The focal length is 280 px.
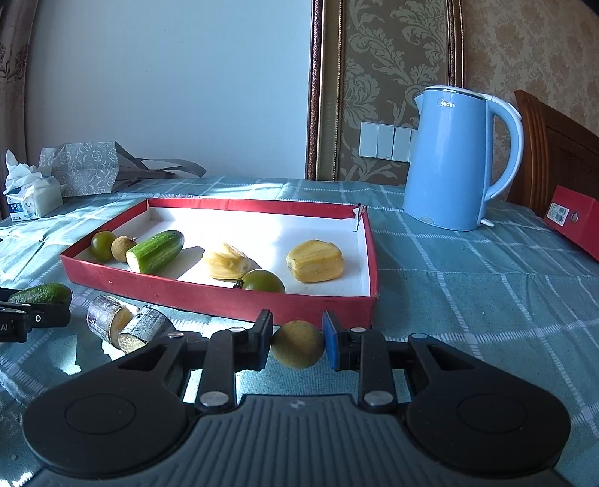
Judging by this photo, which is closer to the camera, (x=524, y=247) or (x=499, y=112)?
(x=499, y=112)

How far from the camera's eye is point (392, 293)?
0.820 ft

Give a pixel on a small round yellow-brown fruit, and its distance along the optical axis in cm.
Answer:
[298, 345], 11.9 cm

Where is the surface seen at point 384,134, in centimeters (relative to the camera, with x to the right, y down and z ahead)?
(21.8, -28.8, 64.0)

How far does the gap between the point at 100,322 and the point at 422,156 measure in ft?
1.57

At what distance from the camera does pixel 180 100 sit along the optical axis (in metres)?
0.69

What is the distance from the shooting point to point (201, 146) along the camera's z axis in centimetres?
73.7

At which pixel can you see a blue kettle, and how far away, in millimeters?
(449, 161), 380 millimeters

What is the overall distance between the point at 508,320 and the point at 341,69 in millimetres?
633

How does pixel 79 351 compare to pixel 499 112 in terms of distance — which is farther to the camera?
pixel 499 112

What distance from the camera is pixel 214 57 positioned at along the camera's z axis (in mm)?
625

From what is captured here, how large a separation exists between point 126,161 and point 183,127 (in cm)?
24.6

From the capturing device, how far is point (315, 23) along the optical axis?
0.52 m

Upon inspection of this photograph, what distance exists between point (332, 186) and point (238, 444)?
1.906 feet

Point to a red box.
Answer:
(577, 221)

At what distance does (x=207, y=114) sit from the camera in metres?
0.70

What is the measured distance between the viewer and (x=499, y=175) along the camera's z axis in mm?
691

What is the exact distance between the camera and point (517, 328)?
0.20 metres

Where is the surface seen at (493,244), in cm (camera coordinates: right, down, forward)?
(30.4, -0.7, 35.7)

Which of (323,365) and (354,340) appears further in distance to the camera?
(323,365)
